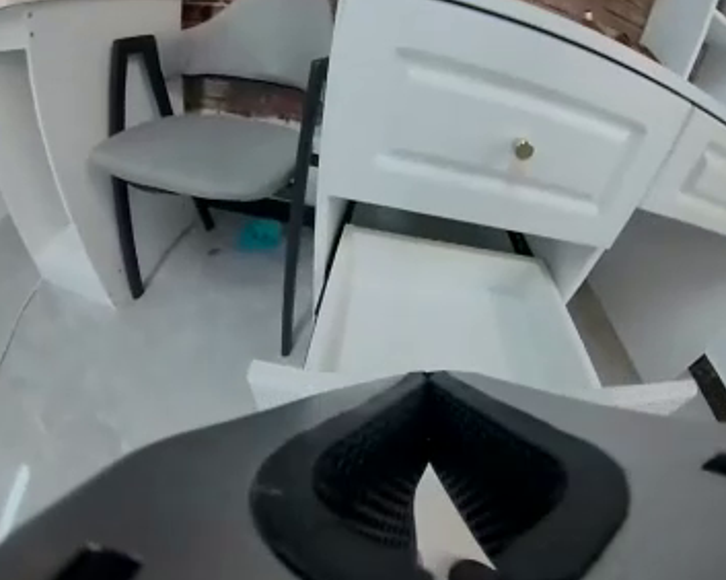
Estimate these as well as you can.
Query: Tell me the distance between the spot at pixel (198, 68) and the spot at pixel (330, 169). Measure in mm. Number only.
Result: 658
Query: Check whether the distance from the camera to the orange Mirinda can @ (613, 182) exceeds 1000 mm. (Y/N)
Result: Orange Mirinda can not found.
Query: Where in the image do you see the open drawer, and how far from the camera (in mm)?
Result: (447, 313), 482 mm
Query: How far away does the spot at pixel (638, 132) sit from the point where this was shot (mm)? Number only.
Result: 220
